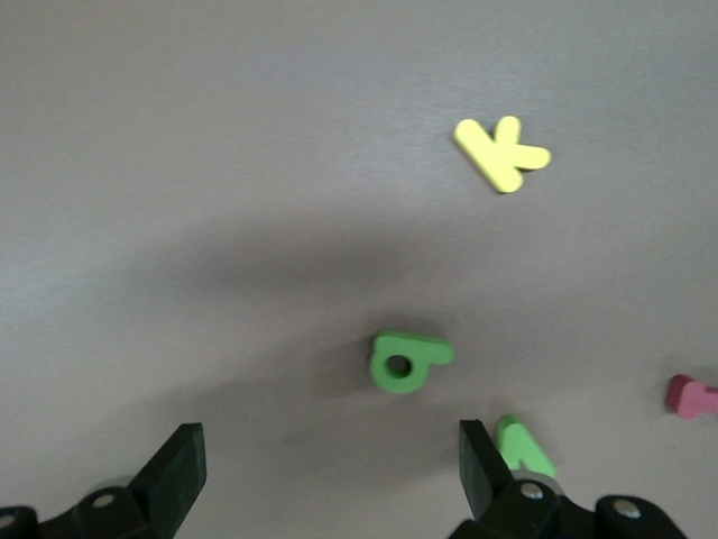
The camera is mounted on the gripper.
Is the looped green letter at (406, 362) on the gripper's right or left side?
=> right
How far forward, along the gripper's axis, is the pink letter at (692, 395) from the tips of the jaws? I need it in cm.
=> 1 cm
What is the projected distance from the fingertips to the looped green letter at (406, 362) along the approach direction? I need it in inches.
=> 1 in
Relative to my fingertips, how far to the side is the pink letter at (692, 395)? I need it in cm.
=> 15 cm to the right
